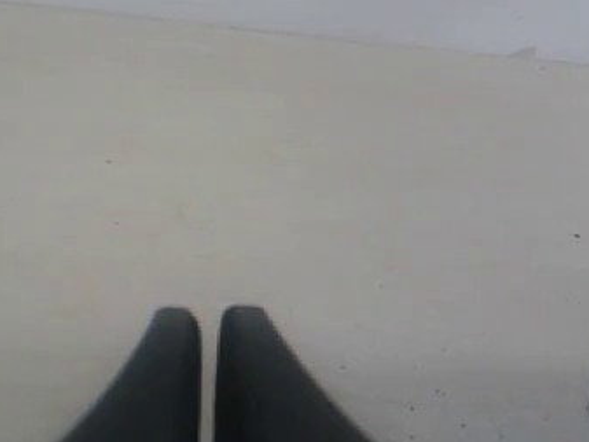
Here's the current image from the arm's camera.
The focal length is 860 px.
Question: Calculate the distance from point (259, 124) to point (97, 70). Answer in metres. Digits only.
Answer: 0.108

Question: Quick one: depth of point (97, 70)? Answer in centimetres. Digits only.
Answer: 52.1

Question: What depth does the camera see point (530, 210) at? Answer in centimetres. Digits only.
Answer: 49.7

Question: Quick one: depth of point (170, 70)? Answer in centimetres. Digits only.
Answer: 53.5

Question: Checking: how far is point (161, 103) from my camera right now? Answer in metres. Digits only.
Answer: 0.509

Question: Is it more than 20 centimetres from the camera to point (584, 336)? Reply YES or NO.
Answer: YES

